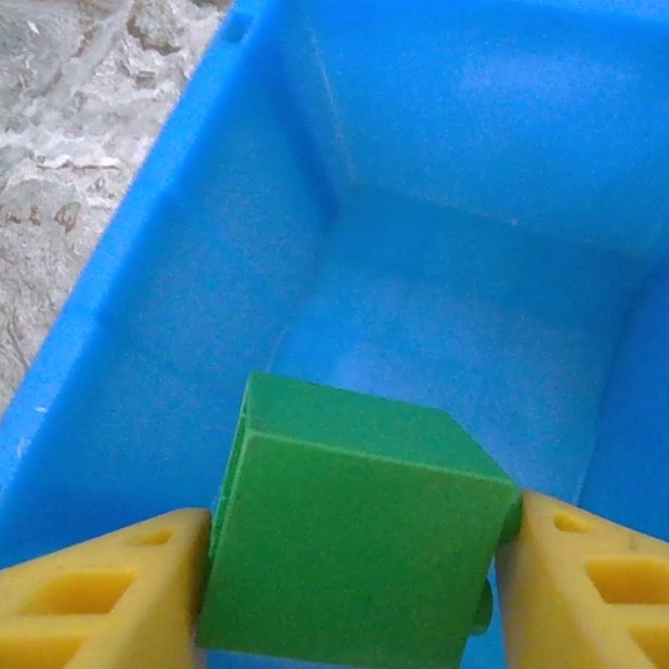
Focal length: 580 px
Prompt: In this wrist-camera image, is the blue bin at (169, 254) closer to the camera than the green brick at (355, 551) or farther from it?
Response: farther

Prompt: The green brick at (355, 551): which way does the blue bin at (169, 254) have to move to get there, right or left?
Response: right

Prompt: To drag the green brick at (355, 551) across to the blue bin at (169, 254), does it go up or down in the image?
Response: up

